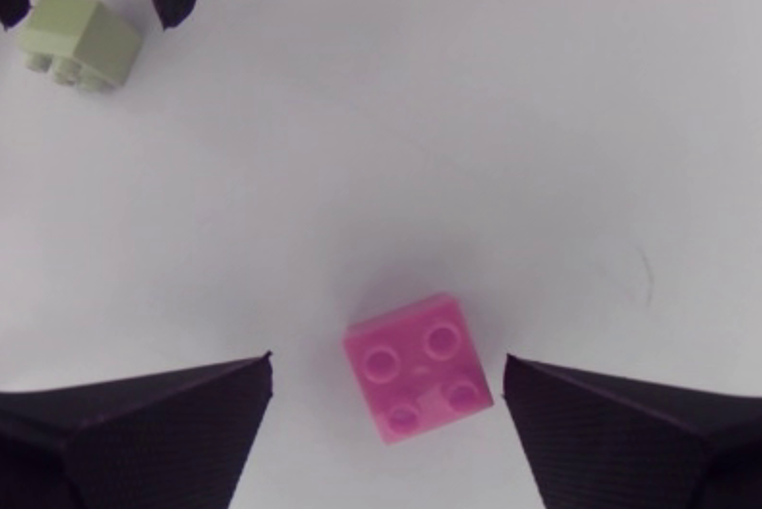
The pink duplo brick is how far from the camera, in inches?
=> 4.3
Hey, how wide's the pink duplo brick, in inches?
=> 1.2
